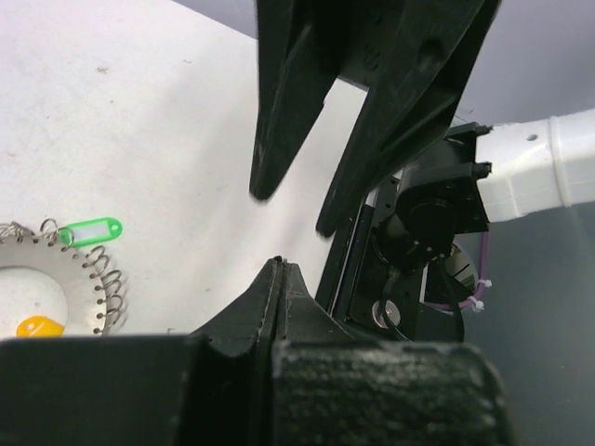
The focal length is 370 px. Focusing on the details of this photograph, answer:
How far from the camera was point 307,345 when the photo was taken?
3.4 centimetres

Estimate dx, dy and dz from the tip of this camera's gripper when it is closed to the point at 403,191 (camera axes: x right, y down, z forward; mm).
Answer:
(92, -45, 142)

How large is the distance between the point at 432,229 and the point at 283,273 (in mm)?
206

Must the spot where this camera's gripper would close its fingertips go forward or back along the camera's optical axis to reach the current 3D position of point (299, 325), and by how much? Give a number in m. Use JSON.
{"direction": "back", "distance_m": 0.066}

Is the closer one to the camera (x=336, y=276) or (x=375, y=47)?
(x=375, y=47)

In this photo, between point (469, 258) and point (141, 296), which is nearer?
point (141, 296)

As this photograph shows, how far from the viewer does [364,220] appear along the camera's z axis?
411 mm

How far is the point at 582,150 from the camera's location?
228 mm

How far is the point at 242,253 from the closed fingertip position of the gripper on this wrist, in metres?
0.206

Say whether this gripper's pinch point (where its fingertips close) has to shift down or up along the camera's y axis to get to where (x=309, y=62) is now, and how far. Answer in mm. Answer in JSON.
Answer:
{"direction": "up", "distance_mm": 83}

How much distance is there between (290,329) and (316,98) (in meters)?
0.119

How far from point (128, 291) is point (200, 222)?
90 mm

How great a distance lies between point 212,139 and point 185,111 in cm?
5.0

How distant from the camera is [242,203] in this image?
1.241 feet

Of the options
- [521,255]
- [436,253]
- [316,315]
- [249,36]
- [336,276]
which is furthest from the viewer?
[249,36]

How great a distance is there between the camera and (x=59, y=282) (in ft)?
0.939

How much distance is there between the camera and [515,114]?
55.0 centimetres

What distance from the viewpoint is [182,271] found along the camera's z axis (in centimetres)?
32.4

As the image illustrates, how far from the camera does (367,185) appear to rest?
0.148 metres

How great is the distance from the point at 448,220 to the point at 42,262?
322mm

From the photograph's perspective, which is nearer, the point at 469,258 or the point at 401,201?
the point at 401,201

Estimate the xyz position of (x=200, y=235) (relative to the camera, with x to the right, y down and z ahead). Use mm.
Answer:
(-90, 8, 347)

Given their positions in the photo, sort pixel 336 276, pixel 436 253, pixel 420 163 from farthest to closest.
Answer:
pixel 336 276 > pixel 436 253 > pixel 420 163

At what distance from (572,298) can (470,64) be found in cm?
44.7

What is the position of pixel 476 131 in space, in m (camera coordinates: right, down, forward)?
(0.140, -0.074, 0.280)

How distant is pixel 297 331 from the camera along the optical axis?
7.9 centimetres

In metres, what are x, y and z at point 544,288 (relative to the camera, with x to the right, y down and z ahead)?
(0.304, 0.075, 0.441)
